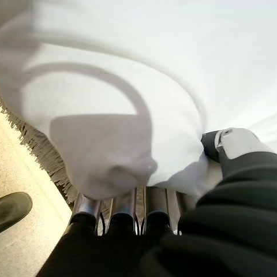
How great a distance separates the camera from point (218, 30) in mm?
100

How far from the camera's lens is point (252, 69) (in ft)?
0.35

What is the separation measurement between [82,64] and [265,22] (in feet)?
0.34

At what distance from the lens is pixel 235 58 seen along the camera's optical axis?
0.10 m

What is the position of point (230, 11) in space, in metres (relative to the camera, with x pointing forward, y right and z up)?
(0.098, 0.051, 0.070)

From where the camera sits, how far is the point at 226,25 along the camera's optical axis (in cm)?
10.0

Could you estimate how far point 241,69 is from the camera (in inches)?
4.21

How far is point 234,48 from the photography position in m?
0.10

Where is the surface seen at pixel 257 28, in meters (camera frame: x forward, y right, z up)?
(0.100, 0.067, 0.062)

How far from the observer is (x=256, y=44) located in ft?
0.34

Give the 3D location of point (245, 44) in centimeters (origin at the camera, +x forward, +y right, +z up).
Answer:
(10.2, 6.2, 5.4)

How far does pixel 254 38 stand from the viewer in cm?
10.2

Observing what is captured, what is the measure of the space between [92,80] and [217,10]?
7.8 centimetres

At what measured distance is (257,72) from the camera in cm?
10.8

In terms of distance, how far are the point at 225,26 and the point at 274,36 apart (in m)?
0.03
